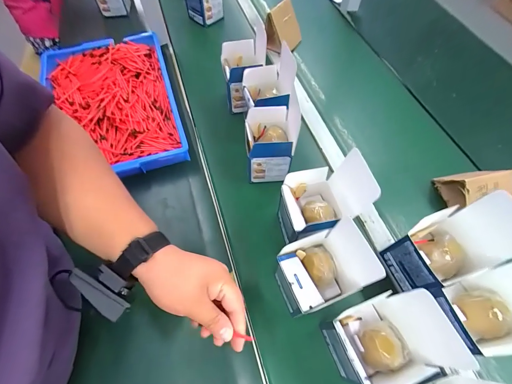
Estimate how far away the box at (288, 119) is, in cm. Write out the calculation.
Endpoints: (293, 85), (252, 182)
Physical size ≈ 20.8 cm
Apparent size = sqrt((293 - 252)^2 + (182 - 85)^2) = 105 px
Focal length ≈ 260 px
Depth = focal length * physical size / apparent size = 260 * 20.8 / 105 = 51.5 cm
